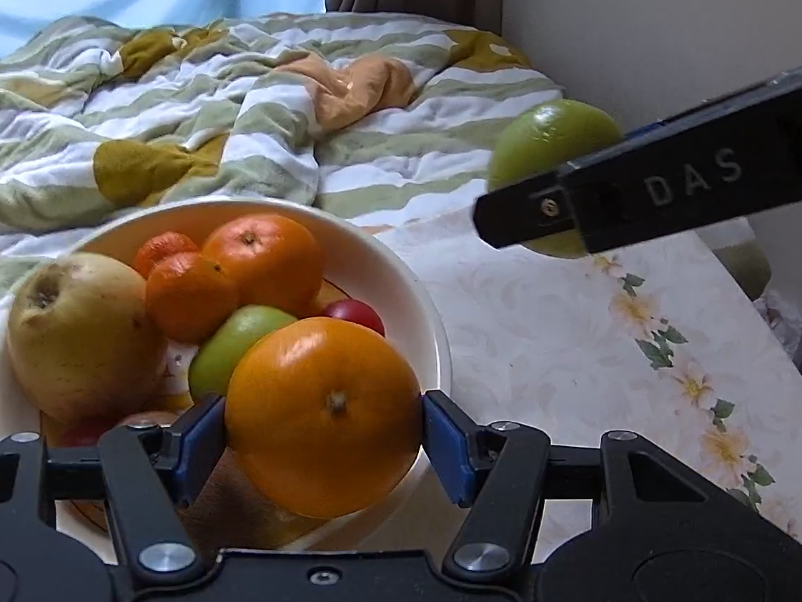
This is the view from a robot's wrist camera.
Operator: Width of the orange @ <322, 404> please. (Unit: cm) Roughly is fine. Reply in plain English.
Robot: My estimate is 5 centimetres.
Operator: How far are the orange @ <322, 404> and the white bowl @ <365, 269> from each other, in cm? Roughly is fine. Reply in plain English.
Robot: My estimate is 13 centimetres.
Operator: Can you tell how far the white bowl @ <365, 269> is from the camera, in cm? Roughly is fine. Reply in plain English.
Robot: Maybe 25 centimetres.
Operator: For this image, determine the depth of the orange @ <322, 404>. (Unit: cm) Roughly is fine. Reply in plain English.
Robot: It's 13 centimetres away.
